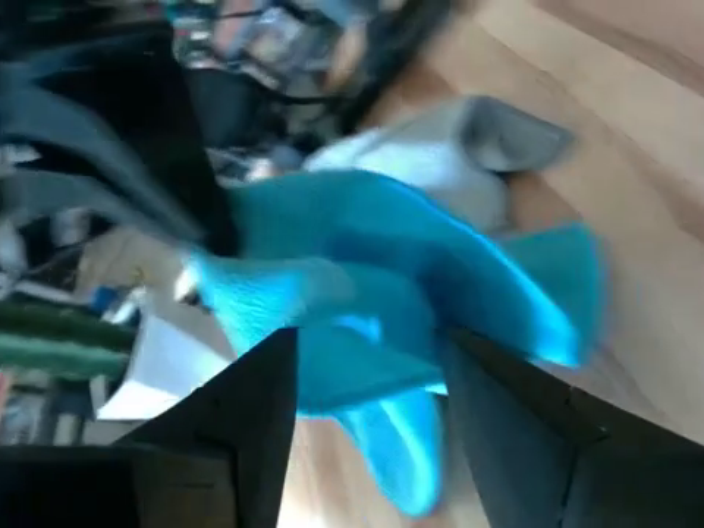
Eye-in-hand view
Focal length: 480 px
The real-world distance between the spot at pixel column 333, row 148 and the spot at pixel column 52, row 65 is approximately 39.4 cm.
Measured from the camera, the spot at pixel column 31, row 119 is 15.0 cm away.
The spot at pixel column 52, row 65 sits 13.9 cm from the camera.
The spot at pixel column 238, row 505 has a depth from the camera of 6.0 cm.
